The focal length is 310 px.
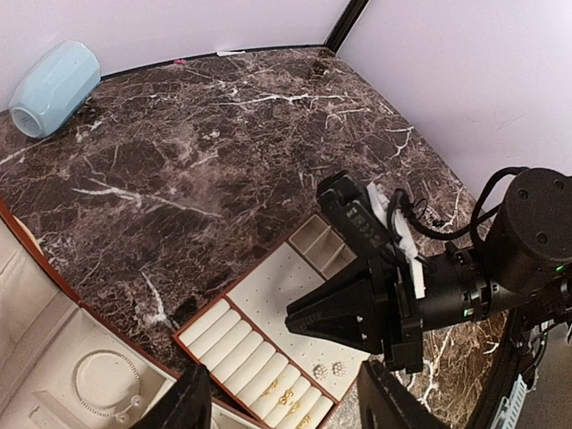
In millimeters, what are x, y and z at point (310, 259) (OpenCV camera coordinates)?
(34, 46, 319)

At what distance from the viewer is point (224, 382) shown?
0.225 metres

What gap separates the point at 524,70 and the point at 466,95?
6.09 inches

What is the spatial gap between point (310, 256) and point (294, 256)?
1.9 centimetres

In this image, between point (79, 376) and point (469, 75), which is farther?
point (469, 75)

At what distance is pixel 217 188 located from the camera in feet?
1.145

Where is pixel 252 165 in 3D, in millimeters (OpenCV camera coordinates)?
(-33, -63, 386)

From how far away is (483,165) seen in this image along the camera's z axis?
60.7cm

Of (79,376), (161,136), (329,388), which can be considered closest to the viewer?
(79,376)

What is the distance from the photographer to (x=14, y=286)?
13.7 centimetres

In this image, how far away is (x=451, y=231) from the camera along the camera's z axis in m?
0.485

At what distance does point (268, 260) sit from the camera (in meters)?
0.300

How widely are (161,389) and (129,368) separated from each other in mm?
42

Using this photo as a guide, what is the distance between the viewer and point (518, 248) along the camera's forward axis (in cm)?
12.5

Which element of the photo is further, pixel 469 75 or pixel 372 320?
pixel 469 75

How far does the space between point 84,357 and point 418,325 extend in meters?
0.256

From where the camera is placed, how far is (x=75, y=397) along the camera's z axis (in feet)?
0.597

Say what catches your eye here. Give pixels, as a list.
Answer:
- beaded bracelet [107, 384]
